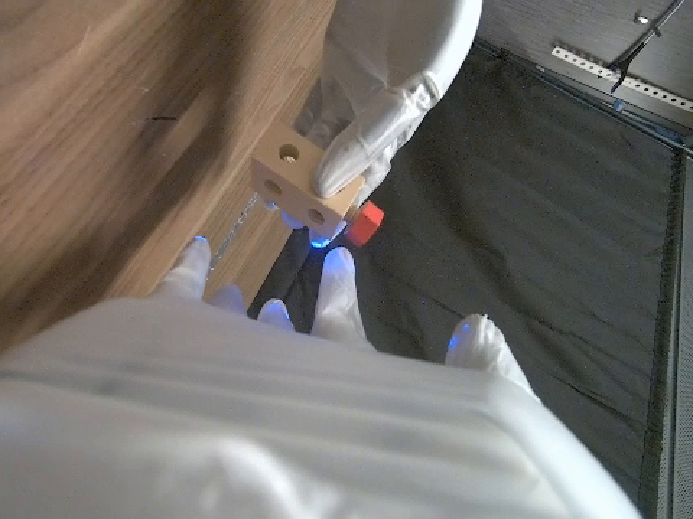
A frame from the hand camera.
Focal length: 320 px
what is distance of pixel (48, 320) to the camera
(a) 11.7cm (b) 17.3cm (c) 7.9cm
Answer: b
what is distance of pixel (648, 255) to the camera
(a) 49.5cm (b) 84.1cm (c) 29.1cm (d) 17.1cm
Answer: b
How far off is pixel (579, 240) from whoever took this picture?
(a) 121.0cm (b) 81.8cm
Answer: b
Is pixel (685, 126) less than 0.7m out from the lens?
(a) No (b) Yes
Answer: a
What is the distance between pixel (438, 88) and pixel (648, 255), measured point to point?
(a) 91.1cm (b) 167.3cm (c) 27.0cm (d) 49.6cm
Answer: a
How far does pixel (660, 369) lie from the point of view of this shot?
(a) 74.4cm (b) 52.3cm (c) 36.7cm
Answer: a
